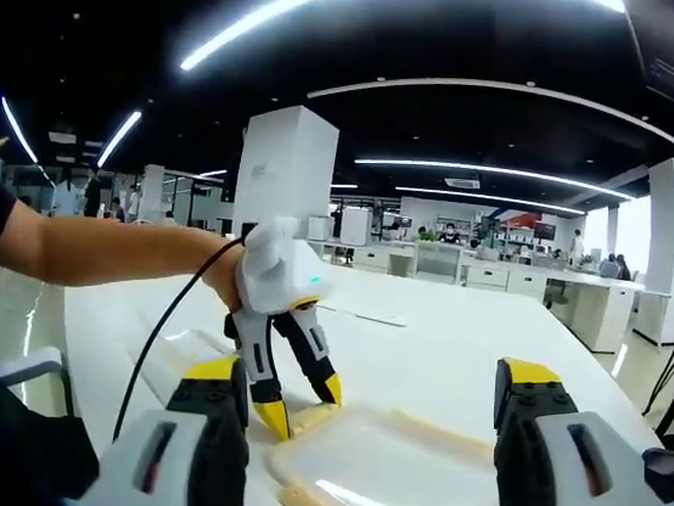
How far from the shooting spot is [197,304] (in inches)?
20.95

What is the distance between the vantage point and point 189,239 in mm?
220

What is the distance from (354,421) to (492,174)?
18.369 ft

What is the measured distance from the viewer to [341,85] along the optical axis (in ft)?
8.944

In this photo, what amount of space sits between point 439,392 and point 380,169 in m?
5.577

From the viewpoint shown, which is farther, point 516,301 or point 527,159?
point 527,159

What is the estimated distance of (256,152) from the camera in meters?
3.525

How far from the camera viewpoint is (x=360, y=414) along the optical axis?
0.246 meters

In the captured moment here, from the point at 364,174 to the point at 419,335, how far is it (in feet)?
18.093

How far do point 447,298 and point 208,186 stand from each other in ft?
19.730

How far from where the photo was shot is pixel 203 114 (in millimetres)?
3551

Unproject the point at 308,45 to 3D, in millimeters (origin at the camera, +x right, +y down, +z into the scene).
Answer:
(-376, -2114, 1993)

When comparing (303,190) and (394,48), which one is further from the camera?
(303,190)

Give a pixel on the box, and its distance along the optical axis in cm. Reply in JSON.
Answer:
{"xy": [387, 471], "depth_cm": 16.0}

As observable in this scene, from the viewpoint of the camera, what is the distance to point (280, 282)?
19.3 centimetres

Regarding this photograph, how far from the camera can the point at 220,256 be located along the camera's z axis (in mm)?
206

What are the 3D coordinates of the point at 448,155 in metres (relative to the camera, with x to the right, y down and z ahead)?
(2.040, -1.854, 4.242)

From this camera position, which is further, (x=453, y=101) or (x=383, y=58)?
(x=453, y=101)
